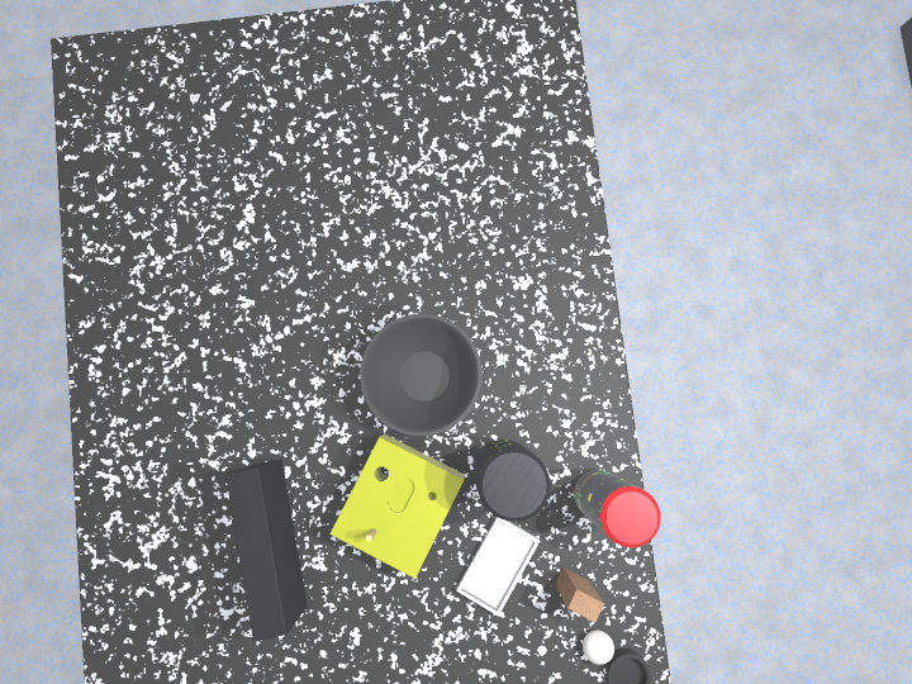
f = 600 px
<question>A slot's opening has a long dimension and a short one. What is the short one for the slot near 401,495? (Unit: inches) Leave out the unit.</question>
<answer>0.8</answer>
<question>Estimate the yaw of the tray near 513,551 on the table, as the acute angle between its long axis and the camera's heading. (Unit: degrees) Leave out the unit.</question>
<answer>35</answer>
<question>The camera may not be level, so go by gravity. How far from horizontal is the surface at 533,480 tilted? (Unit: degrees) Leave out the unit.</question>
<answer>0</answer>
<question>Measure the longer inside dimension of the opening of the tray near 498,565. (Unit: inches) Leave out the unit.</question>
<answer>3.3</answer>
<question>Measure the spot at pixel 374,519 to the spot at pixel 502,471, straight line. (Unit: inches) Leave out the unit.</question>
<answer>6.2</answer>
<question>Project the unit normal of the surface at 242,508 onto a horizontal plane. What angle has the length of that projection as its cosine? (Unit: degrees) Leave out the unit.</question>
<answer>90</answer>
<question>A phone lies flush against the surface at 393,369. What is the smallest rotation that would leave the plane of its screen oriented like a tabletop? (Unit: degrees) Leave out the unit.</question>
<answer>47</answer>
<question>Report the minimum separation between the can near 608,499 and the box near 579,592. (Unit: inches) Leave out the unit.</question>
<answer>2.4</answer>
